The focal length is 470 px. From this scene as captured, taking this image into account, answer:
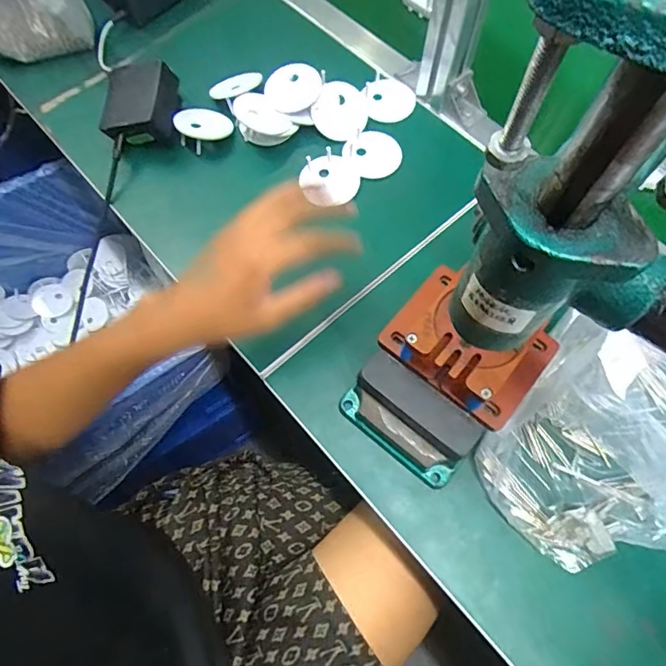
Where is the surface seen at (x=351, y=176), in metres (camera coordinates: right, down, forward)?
(0.020, -0.165, 0.499)

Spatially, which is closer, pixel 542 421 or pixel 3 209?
pixel 542 421

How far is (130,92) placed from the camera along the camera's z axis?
0.484 metres

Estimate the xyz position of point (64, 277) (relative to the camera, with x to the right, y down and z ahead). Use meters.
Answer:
(-0.488, -0.100, 0.862)

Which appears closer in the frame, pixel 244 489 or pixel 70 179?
pixel 244 489

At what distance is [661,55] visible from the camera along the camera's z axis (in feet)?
0.341

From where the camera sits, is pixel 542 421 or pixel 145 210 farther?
pixel 145 210

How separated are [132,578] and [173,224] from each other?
1.273 feet

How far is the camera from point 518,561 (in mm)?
367

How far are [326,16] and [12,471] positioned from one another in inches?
34.94

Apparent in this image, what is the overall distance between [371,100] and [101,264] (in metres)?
0.574

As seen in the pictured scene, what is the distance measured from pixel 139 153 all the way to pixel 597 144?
48.0 centimetres

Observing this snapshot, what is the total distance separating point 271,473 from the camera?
0.565 meters

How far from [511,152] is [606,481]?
33.7cm

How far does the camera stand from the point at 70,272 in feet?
2.826

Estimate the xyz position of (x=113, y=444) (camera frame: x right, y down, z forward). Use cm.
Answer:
(-28.9, 14.6, 62.3)

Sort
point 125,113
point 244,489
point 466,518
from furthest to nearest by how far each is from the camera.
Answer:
point 244,489
point 125,113
point 466,518

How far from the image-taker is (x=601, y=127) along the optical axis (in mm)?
135

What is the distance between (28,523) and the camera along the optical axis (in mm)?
312

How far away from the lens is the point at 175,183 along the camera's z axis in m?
0.531

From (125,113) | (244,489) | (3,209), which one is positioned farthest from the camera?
(3,209)

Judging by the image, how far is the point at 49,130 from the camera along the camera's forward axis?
0.533 m

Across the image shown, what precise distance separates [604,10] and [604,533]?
364 millimetres
